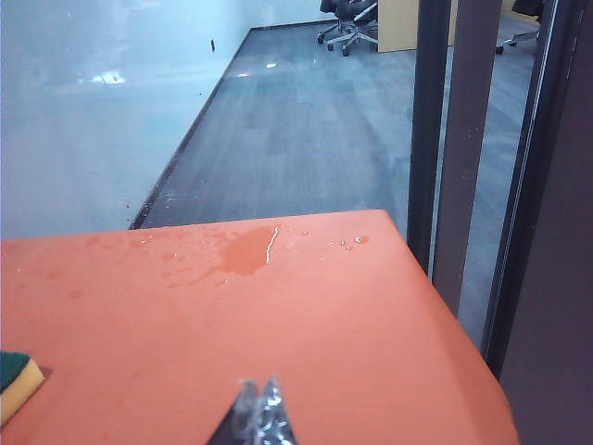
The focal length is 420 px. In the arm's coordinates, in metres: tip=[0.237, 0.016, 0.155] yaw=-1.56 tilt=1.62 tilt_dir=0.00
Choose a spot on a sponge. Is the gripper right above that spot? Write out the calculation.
Sponge: at (15, 380)
Going straight down, the gripper lands: below the image
Gap right in the image ≈ -0.214 m
Gap up in the image ≈ 0.138 m
Image right, in the arm's axes = (cos(yaw), sin(yaw)) = (cos(-1.56), sin(-1.56)) = (0.011, -1.000)
Image up, in the arm's axes = (-sin(yaw), cos(yaw)) = (1.000, 0.011)
Move = gap right · image right + gap up · image up = -0.214 · (0.011, -1.000) + 0.138 · (1.000, 0.011) = (0.136, 0.216) m
Goal = tip + move = (0.237, 0.016) + (0.136, 0.216) = (0.373, 0.232) m
Length of the move = √(0.136² + 0.216²) = 0.255 m
Lined up (within 0.02 m)? 0.255 ≥ 0.02, so no
